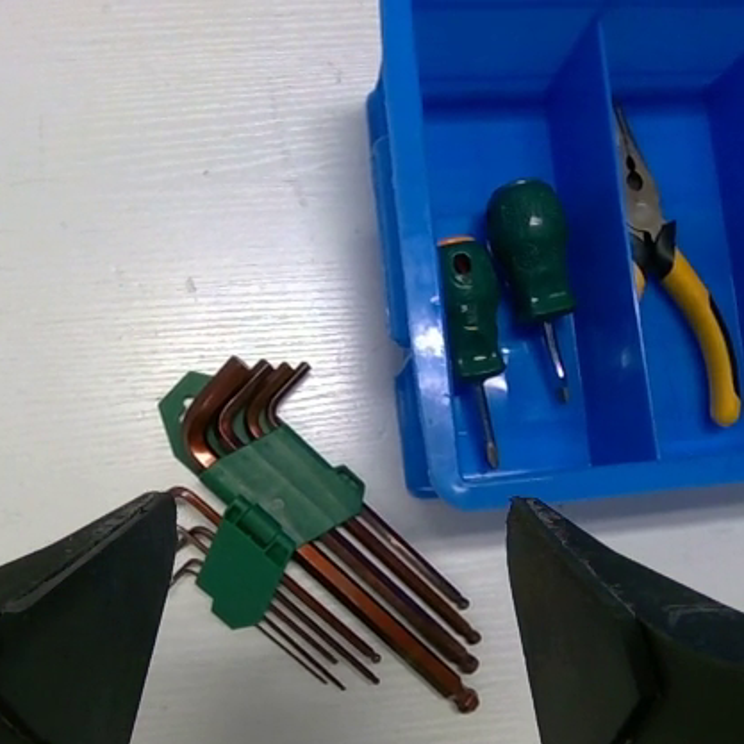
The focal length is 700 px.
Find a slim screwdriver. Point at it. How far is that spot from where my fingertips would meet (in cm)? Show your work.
Where the fingertips would meet: at (337, 512), depth: about 14.9 cm
Slim screwdriver: at (466, 264), depth: about 28.9 cm
Ahead = object depth - fingertip depth = 28.9 - 14.9 = 14.0 cm
Right of the fingertips: about 4.8 cm
Down from the fingertips: about -8.6 cm
Distance = sqrt(ahead^2 + right^2 + down^2) = sqrt(14.0^2 + 4.8^2 + (-8.6)^2) = 17.1 cm
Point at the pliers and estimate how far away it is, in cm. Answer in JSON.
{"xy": [655, 252], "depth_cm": 31.5}
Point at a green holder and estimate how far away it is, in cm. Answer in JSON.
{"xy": [282, 496], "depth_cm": 29.4}
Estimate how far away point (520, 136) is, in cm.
32.8
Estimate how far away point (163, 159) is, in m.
0.314
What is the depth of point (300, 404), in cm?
31.0
